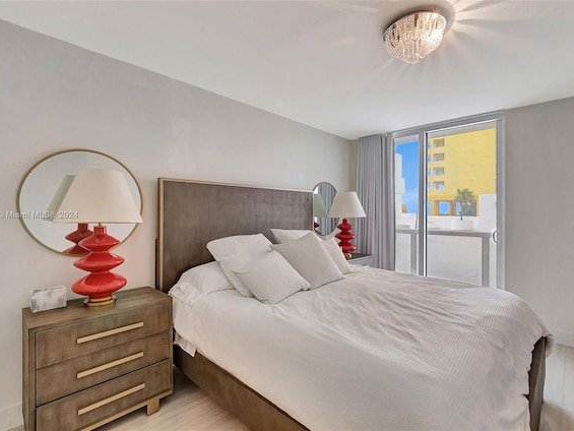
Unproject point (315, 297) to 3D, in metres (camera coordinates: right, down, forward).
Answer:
(0.19, 0.55, 1.91)

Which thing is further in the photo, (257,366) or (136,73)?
(136,73)

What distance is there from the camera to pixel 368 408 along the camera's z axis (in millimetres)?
966

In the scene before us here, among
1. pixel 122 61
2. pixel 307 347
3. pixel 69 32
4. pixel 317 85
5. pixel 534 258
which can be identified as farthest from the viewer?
pixel 534 258

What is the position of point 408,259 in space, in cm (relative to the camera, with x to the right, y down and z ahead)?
(166, 61, 395)

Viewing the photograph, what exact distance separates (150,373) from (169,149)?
5.40 ft

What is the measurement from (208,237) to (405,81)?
2.17 meters

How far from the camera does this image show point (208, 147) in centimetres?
256

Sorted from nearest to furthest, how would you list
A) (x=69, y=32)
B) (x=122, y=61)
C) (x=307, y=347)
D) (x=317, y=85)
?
(x=307, y=347) → (x=69, y=32) → (x=122, y=61) → (x=317, y=85)

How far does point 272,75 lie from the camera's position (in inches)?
89.5

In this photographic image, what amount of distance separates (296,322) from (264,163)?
200cm

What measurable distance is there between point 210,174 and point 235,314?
143cm

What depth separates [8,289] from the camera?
1585mm

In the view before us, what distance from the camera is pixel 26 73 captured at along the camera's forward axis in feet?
5.40

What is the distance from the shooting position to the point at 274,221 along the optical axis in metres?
3.08

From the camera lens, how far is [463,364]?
1.10 m

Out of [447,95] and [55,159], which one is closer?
[55,159]

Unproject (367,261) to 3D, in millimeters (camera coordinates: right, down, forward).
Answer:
(1009, 588, 3633)

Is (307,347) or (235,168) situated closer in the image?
(307,347)

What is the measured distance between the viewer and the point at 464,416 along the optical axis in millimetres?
907

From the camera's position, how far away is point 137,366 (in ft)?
5.43

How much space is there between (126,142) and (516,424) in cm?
263

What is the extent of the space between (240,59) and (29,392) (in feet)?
7.55
